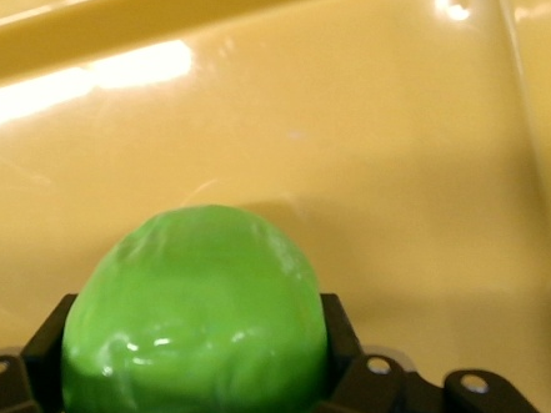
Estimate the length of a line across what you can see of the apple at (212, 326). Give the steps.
Real span ≈ 6.9 cm
Edge pixels: (65, 326), (330, 326)
Span in the image = 330 − 65 = 265 px
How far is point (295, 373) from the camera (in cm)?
11.5
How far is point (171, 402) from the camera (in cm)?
10.8
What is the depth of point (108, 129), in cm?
18.8
